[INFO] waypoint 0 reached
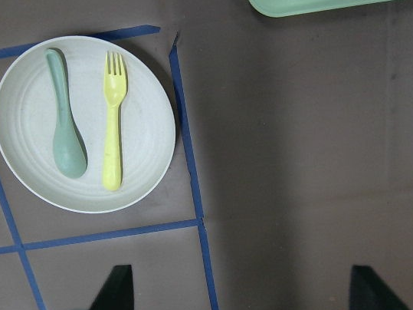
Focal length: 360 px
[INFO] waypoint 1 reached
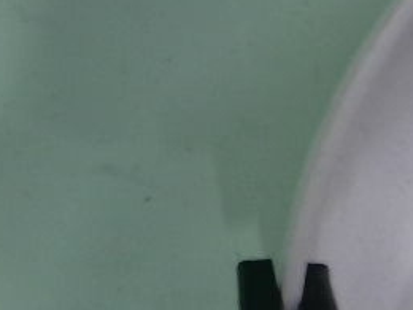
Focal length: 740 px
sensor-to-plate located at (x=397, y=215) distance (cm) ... 18.0
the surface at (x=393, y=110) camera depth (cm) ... 17.1
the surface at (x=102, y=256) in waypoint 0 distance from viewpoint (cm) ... 48.6
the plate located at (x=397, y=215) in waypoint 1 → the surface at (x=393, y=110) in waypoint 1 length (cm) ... 2.7
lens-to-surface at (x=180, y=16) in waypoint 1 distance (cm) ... 17.9
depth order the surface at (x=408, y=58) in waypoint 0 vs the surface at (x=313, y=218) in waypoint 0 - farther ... surface at (x=313, y=218) in waypoint 0
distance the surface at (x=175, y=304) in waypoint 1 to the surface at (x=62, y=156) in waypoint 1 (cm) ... 5.1
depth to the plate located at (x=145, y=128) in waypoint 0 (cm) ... 42.7
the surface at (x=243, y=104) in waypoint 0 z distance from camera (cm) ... 42.2
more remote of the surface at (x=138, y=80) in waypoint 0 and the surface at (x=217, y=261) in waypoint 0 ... surface at (x=217, y=261) in waypoint 0
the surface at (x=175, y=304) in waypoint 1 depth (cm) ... 20.1
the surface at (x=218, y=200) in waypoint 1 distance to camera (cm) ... 19.6
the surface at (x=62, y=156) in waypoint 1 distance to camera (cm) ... 18.1
